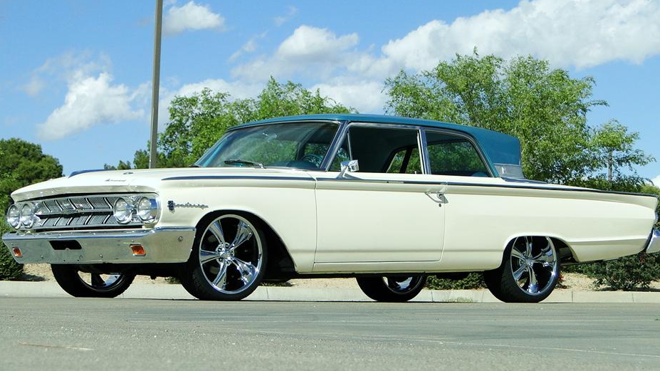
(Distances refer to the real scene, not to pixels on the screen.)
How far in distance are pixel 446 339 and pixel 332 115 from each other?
4.21 m

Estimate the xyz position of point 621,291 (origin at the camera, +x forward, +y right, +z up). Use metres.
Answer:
(17.93, 5.35, -1.95)

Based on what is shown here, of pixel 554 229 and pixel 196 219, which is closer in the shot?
pixel 196 219

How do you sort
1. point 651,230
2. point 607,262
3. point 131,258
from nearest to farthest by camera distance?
point 131,258
point 651,230
point 607,262

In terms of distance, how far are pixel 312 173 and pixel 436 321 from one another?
2.46 m

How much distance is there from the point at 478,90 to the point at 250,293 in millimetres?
39971

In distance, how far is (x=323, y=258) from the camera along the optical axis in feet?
28.1

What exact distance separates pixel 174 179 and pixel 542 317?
120 inches

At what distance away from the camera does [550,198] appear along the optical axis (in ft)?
33.8

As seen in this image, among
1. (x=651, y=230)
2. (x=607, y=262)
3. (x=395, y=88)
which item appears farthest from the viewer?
(x=395, y=88)

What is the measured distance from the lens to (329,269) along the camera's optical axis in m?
8.63

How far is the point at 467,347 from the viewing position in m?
4.97

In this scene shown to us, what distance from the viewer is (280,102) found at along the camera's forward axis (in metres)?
66.6

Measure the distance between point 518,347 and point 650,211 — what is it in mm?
6642

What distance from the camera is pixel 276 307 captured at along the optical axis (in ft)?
24.7

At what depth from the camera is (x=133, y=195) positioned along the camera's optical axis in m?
7.84

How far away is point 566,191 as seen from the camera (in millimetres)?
10413

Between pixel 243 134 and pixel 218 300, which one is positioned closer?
pixel 218 300

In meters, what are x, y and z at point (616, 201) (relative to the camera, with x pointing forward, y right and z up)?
(10.81, 3.18, -0.17)

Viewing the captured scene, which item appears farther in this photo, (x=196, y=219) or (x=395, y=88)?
(x=395, y=88)

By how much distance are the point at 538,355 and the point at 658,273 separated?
16.7m

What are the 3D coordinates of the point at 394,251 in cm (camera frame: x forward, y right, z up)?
(903, 60, -61)

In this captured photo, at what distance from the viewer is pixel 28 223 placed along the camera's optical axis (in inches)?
339
